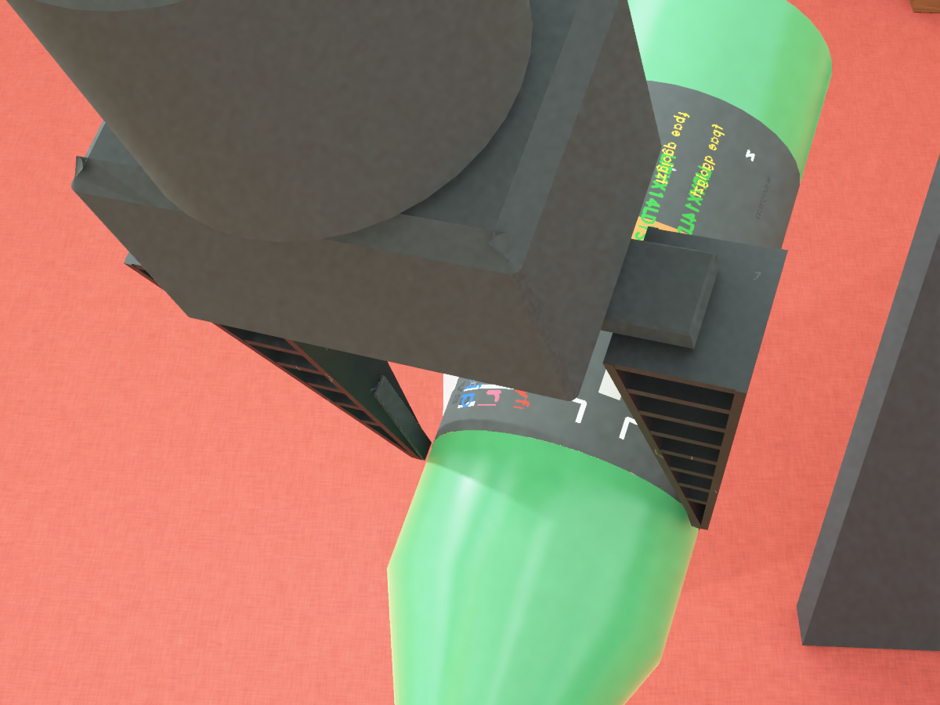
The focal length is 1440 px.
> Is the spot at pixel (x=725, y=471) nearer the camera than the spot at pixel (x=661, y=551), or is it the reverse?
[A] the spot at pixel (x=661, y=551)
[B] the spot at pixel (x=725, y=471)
A
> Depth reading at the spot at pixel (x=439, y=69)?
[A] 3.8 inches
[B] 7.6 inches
B
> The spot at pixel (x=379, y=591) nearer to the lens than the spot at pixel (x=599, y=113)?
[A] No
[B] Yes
A
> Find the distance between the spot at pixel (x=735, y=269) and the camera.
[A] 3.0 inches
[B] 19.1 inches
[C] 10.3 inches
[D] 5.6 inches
C
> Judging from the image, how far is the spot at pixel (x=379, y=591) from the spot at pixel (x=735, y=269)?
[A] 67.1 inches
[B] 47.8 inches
B
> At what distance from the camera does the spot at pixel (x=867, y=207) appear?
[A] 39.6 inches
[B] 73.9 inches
B
